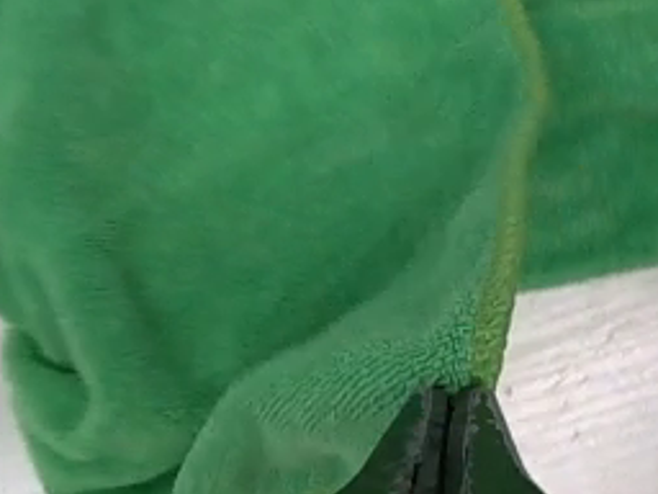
Would you say the surface at (x=528, y=292) sits under 30 inches away from the camera? (Y/N)
=> Y
Would you say the surface at (x=602, y=379) sits under 20 inches away from the camera? (Y/N)
=> Y
Would you say the surface at (x=641, y=232) sits under 7 inches away from the camera? (Y/N)
=> N
Would you say the surface at (x=582, y=173) sits under 20 inches away from the camera? (Y/N)
=> Y
Would you say the surface at (x=535, y=78) sits under 4.5 inches away from the camera? (Y/N)
=> N
